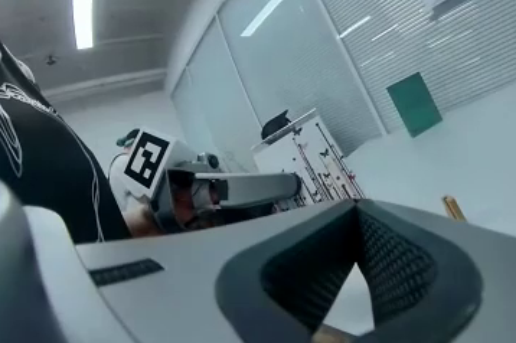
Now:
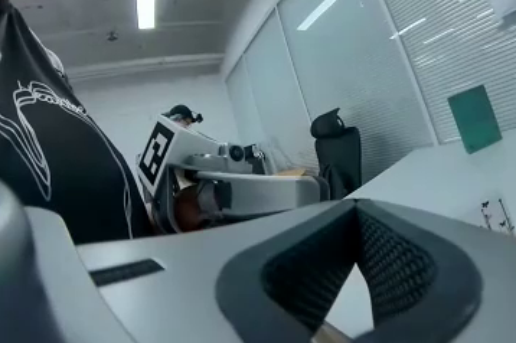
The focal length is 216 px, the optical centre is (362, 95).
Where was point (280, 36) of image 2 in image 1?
[222, 45]
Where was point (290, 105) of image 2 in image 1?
[239, 115]
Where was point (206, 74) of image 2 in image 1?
[150, 91]
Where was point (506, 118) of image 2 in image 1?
[445, 101]
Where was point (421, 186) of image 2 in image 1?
[370, 173]
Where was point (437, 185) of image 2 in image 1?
[384, 169]
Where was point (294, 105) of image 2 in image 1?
[243, 113]
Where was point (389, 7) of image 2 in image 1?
[329, 10]
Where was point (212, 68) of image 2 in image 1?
[155, 84]
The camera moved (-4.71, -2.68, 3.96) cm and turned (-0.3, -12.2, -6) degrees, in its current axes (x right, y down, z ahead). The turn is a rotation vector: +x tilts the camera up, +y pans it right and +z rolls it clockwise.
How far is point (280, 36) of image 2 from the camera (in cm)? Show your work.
Same point in image 1: (222, 45)
Lens distortion: too large to triangulate
Depth by eye ≈ 212.7 cm
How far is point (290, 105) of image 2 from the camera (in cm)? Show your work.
Same point in image 1: (239, 115)
Lens distortion: too large to triangulate
Depth by eye ≈ 218.7 cm
